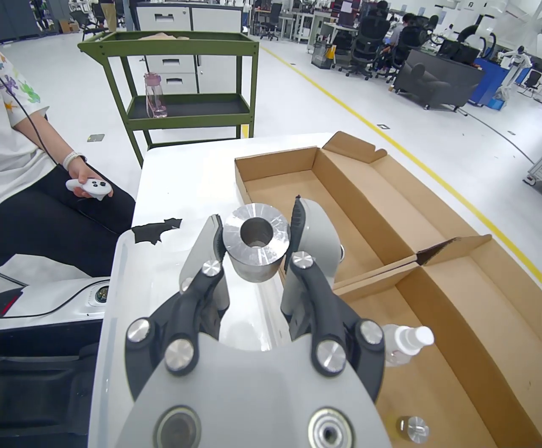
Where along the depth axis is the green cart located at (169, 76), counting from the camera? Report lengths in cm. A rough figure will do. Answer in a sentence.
The estimated depth of the green cart located at (169, 76) from the camera is 155cm.
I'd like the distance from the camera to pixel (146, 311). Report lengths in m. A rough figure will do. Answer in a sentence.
Pixel (146, 311) lies at roughly 0.29m from the camera.
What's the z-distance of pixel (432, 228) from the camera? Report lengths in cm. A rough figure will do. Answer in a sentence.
From where the picture was taken, pixel (432, 228) is about 43cm away.
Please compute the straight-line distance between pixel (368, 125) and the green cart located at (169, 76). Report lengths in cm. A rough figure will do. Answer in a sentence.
The distance separating pixel (368, 125) and the green cart located at (169, 76) is roughly 197cm.
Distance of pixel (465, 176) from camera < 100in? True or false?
true
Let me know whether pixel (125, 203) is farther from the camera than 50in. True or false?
false
